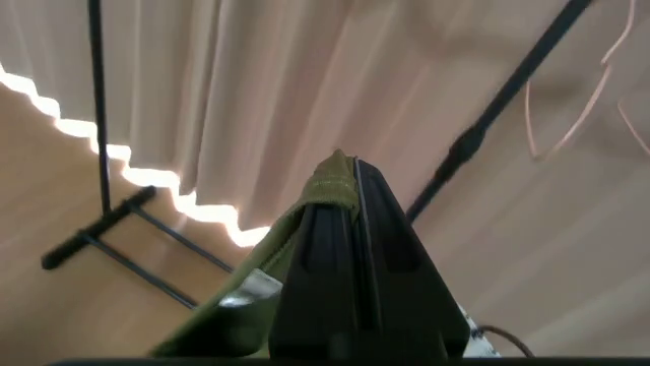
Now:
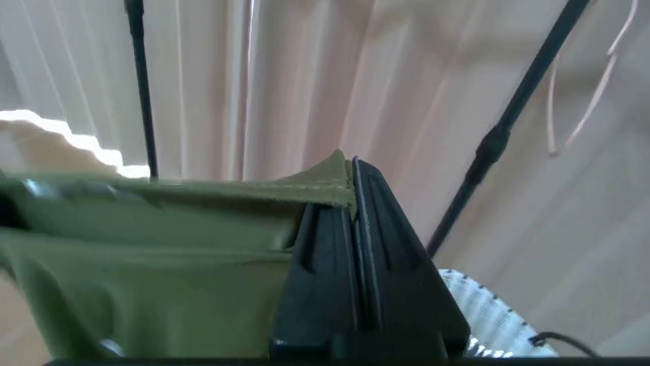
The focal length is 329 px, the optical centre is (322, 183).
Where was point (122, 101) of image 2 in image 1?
[66, 44]
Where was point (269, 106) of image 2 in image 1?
[238, 72]
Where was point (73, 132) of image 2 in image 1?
[5, 69]
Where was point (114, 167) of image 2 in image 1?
[50, 118]
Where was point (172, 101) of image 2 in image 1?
[127, 52]
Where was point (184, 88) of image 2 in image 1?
[143, 40]
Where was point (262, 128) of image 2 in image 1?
[228, 96]
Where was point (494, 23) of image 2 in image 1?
[482, 19]
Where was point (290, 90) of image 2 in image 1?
[263, 59]
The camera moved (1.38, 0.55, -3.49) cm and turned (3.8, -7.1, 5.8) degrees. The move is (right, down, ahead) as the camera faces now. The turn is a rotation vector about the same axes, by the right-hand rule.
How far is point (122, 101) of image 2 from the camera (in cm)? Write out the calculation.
In image 1: (66, 44)
Lens distortion: small
With the camera's turn undone = (66, 44) rotated by (-3.8, 7.1, -5.8) degrees = (120, 101)
Parallax in x = 120 - 122 = -2 px, too small to triangulate
Estimated depth ≈ 108.2 cm
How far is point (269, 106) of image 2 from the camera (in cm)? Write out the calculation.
In image 1: (238, 72)
Lens distortion: small
With the camera's turn undone = (238, 72) rotated by (-3.8, 7.1, -5.8) degrees = (272, 105)
Parallax in x = 272 - 269 = 3 px, too small to triangulate
Estimated depth ≈ 89.0 cm
